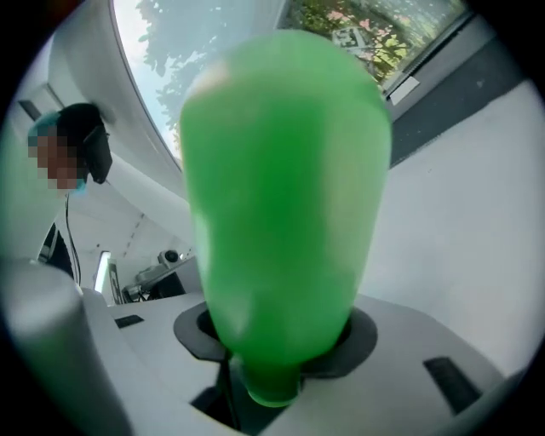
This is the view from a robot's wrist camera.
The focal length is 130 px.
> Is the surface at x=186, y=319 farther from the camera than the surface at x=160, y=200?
no
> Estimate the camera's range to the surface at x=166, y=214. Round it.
56 centimeters
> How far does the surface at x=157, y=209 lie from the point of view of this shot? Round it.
55 centimeters
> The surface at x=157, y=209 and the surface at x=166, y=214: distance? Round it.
7 centimeters
